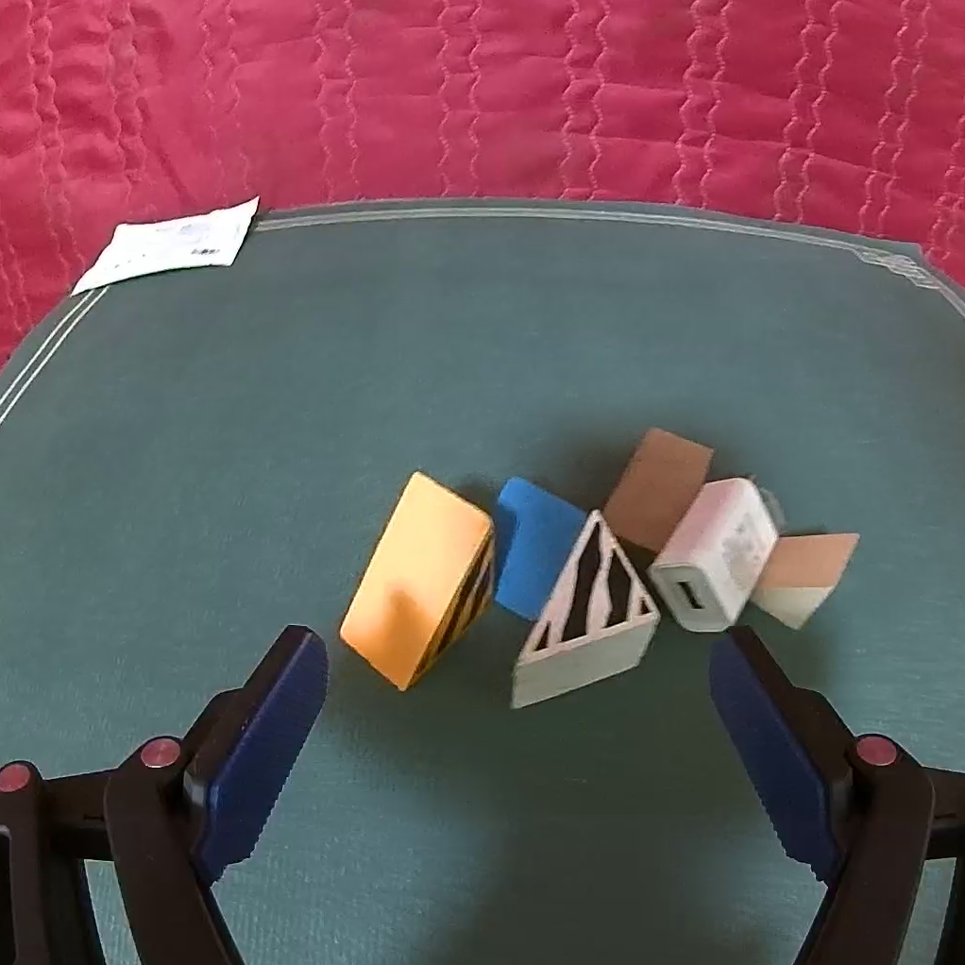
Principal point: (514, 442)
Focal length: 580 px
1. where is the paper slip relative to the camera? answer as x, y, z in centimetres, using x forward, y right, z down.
(36.0, -26.6, -16.5)
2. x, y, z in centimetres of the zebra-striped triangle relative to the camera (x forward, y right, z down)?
(14.9, 1.9, 3.7)
